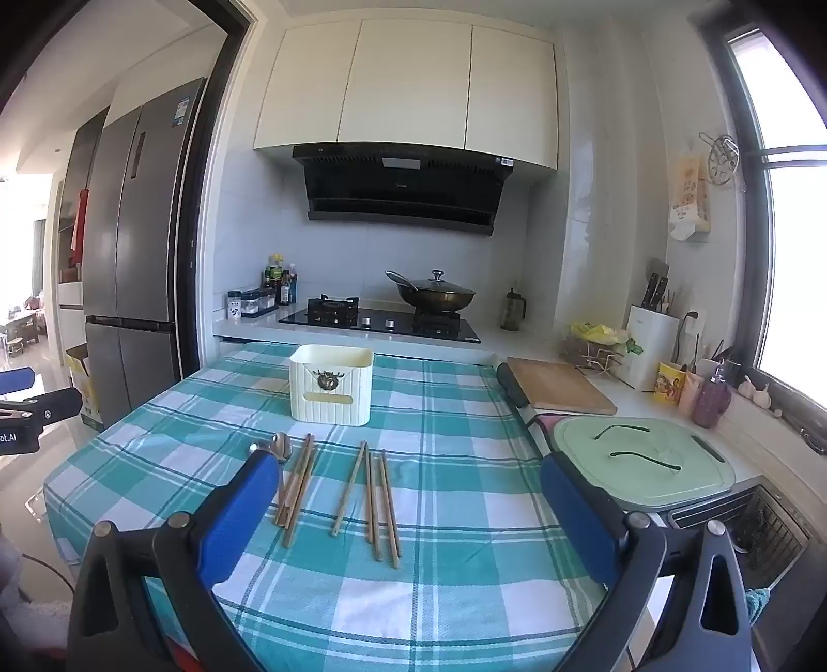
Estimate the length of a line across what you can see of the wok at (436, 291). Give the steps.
Real size ≈ 29.4 cm
Edge pixels: (399, 292), (473, 291)
Apparent size = √((473 − 399)² + (292 − 291)²) = 74 px
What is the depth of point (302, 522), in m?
0.35
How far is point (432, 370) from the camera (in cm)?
95.8
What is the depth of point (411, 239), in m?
1.48
